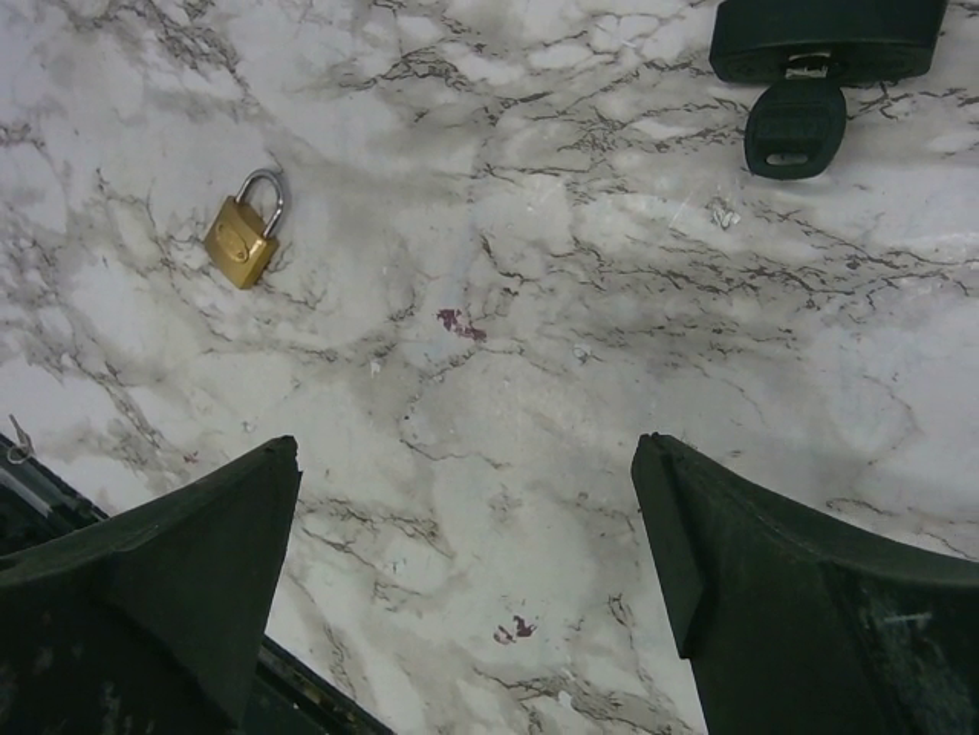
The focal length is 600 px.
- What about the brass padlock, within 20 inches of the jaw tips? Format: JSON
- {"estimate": true}
